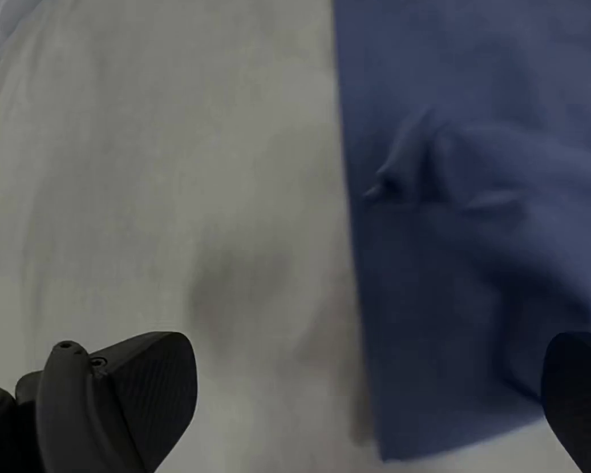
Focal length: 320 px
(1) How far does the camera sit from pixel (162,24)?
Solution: roughly 227 mm
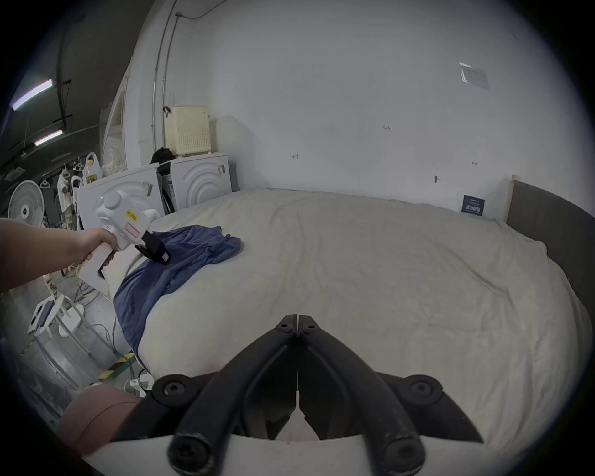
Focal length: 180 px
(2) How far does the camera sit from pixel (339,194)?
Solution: roughly 1090 mm
